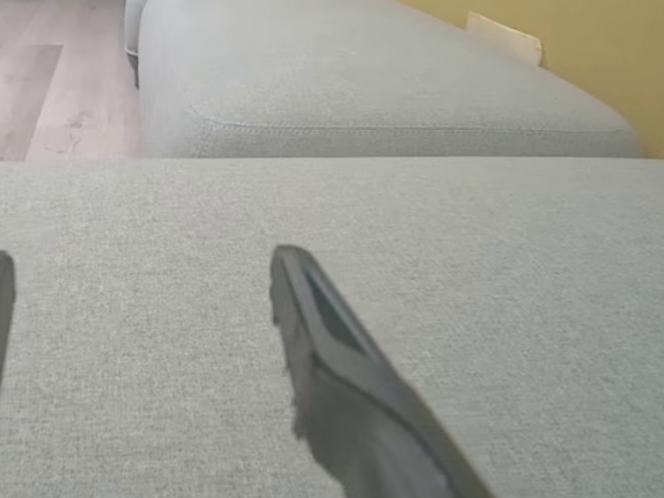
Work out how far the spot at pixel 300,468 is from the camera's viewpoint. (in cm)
26.0 centimeters
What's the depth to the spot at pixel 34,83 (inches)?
72.3 inches
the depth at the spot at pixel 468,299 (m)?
0.372 meters
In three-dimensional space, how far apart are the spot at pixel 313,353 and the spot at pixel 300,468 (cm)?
18.8 centimeters
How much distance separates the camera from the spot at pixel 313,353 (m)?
0.085 meters
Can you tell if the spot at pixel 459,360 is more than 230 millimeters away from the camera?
yes
